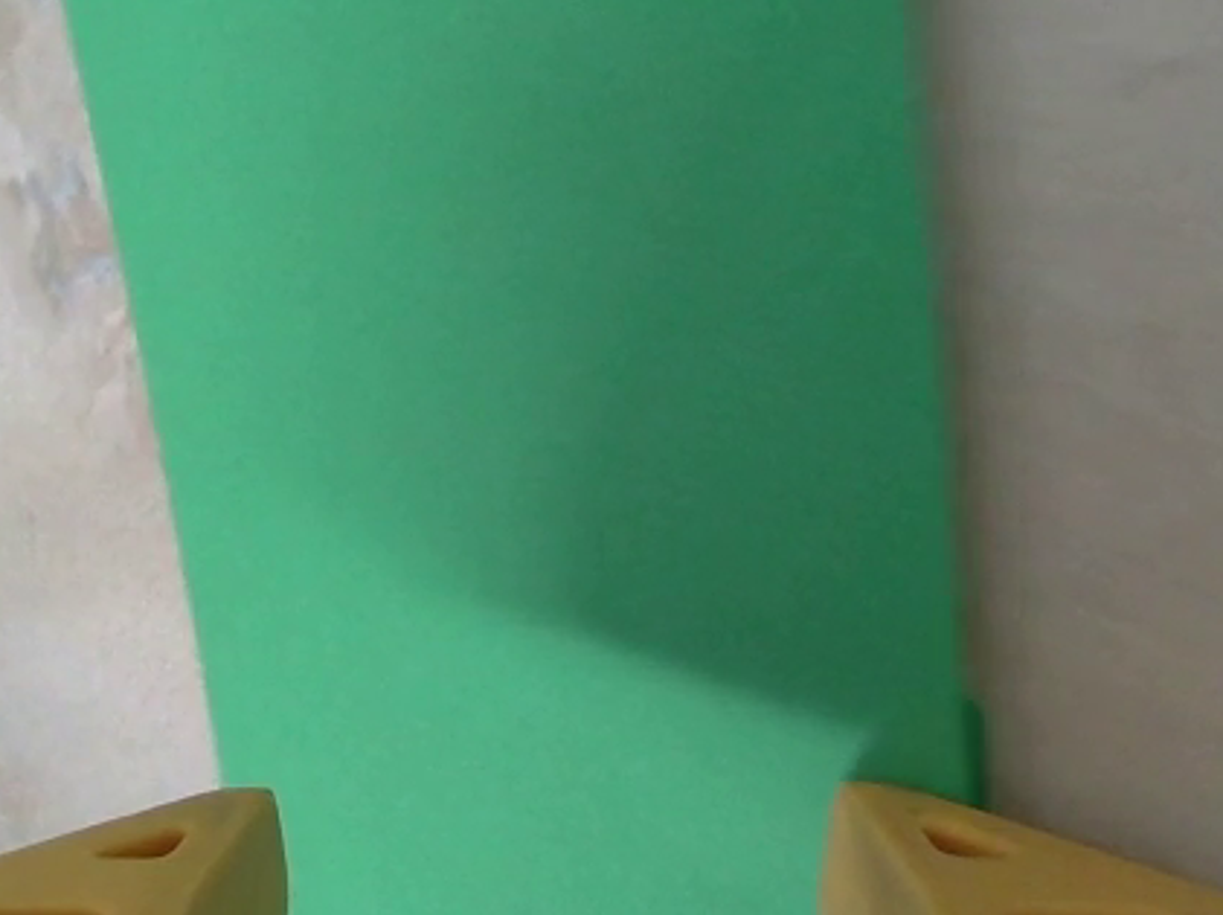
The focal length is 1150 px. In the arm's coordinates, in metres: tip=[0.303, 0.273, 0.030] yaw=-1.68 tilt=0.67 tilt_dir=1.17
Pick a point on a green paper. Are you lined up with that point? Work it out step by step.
Green paper: pixel (492, 53)
Spot straight below the gripper: (663, 750)
Error right in the picture: about -0.018 m
Error up in the picture: about 0.061 m
Picture right, in the arm's axes = (cos(yaw), sin(yaw)) = (cos(-1.68), sin(-1.68)) = (-0.109, -0.994)
Picture up, in the arm's axes = (-sin(yaw), cos(yaw)) = (0.994, -0.109)
Move = error right * picture right + error up * picture up = -0.018 * (-0.109, -0.994) + 0.061 * (0.994, -0.109) = (0.063, 0.011) m
Goal = tip + move = (0.303, 0.273) + (0.063, 0.011) = (0.366, 0.284) m
Distance to move = sqrt(0.063^2 + 0.011^2) = 0.064 m
Lined up (within 0.02 m)? 0.064 >= 0.02, so no
